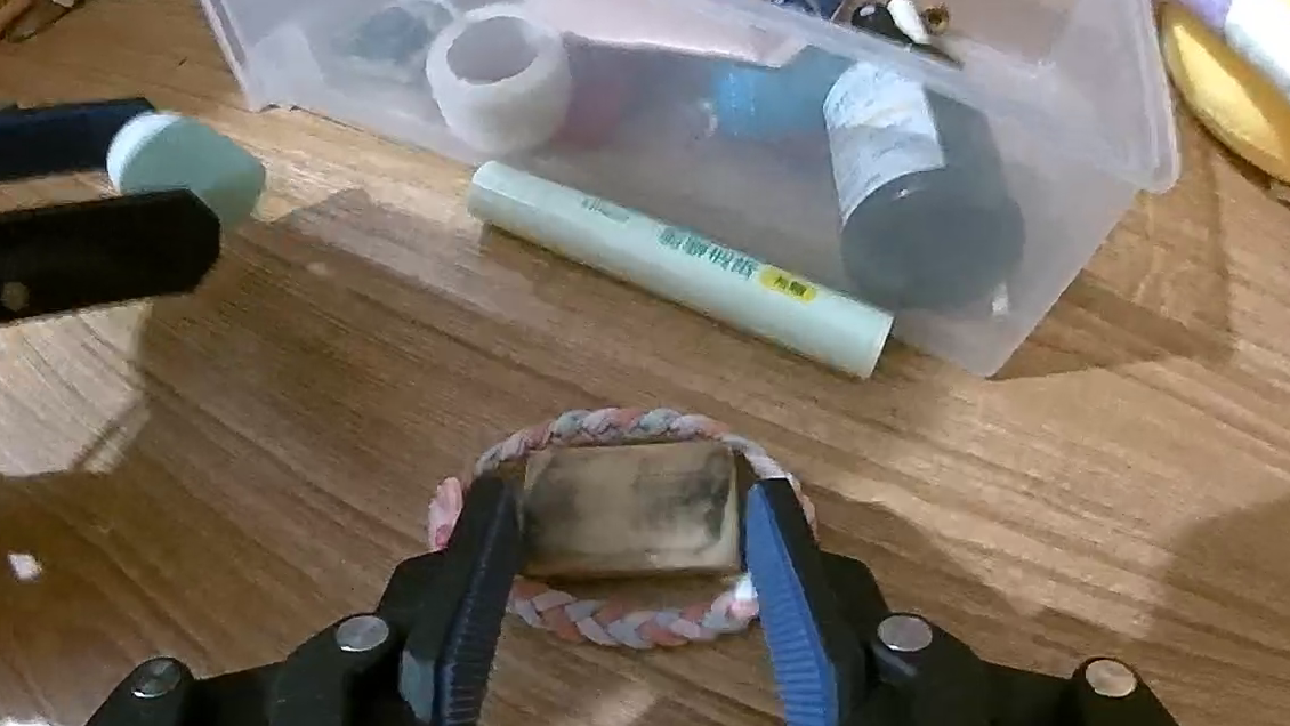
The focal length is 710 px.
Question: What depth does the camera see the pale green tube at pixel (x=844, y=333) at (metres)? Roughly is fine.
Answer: Around 0.14 metres

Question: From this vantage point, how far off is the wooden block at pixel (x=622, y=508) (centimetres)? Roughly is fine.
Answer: Around 12 centimetres

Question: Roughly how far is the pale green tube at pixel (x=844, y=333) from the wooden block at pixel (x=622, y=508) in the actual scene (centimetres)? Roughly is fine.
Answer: Around 6 centimetres

